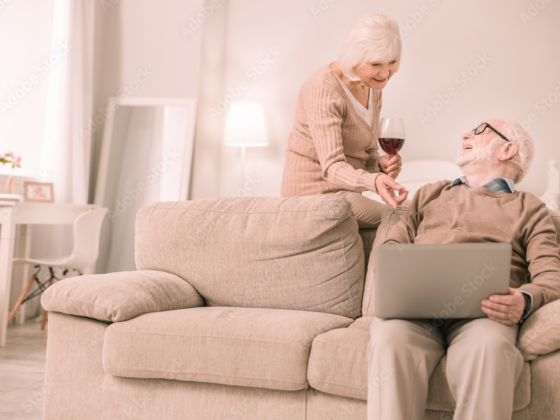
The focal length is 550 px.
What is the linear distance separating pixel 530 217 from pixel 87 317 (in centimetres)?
139

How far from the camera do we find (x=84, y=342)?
1.69m

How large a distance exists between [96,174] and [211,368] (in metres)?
3.43

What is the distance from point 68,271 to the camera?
3924 millimetres

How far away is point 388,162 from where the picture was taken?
2059mm

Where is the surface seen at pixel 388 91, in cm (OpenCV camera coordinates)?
(86, -94, 433)

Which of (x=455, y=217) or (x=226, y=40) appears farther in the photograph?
(x=226, y=40)

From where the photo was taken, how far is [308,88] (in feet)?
6.49

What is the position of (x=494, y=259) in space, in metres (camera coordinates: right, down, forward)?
(0.49, 0.11, 1.25)

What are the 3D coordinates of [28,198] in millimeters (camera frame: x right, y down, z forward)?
(-1704, -81, 3704)

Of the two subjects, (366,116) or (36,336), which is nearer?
(366,116)

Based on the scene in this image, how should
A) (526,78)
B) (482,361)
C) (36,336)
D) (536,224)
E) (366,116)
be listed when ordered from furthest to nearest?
1. (526,78)
2. (36,336)
3. (366,116)
4. (536,224)
5. (482,361)

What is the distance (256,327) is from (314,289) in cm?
35

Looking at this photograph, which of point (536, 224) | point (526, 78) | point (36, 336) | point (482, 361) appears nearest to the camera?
point (482, 361)

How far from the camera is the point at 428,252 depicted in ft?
4.17

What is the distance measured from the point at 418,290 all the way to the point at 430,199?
0.58 meters

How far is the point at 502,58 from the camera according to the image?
411cm

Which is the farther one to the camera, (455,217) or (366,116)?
(366,116)

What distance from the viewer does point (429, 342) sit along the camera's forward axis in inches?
54.2

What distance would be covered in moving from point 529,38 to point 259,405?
3.67 m

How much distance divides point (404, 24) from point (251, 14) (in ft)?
4.27

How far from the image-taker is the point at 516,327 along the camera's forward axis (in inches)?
54.3

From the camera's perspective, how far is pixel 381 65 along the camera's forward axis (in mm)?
1934
